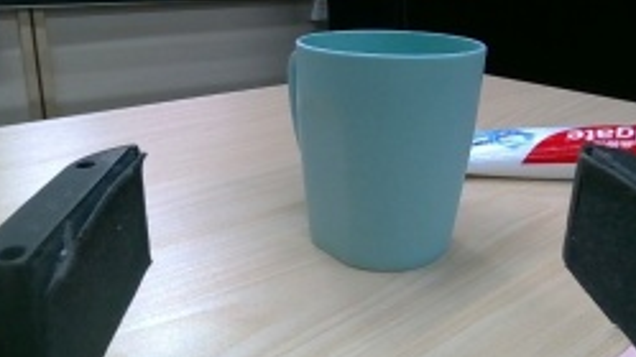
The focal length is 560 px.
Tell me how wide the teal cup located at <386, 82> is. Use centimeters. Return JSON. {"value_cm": 7.6}
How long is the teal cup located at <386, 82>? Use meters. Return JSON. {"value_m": 0.124}
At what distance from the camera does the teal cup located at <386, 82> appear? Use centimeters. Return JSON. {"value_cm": 22.0}
